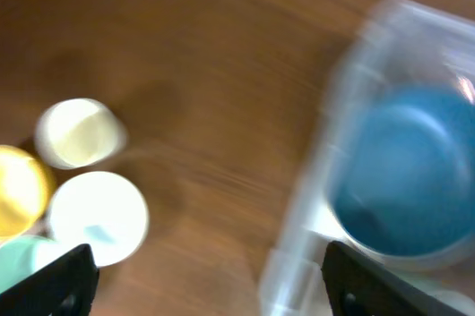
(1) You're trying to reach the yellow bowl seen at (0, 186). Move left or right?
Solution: left
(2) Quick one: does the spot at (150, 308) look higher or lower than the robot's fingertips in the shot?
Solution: lower
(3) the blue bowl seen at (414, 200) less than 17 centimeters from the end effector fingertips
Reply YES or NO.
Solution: NO
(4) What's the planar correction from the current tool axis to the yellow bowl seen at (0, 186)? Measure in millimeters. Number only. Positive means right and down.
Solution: [-304, 149]
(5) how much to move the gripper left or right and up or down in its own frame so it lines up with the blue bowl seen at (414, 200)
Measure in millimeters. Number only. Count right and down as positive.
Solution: [267, 148]
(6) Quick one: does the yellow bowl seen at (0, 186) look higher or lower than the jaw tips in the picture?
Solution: higher
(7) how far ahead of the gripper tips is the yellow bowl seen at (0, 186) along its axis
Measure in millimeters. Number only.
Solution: 279
